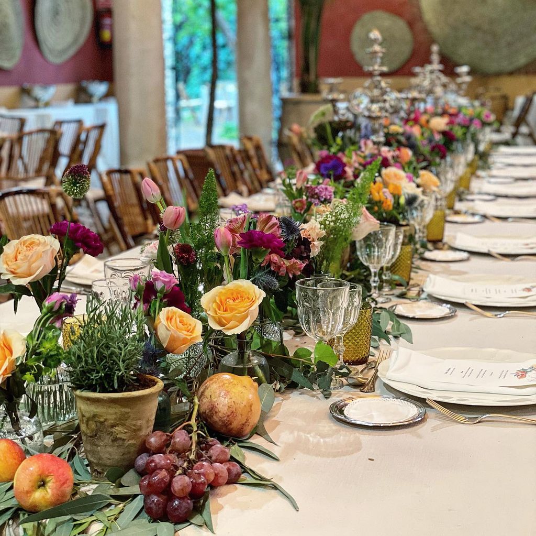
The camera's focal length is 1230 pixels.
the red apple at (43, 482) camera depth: 1.52 m
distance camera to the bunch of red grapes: 1.53 m
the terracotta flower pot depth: 1.58 m
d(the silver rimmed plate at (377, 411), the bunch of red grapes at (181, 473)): 0.41 m
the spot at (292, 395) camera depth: 1.93 m
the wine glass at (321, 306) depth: 1.88 m
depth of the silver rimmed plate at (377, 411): 1.84 m
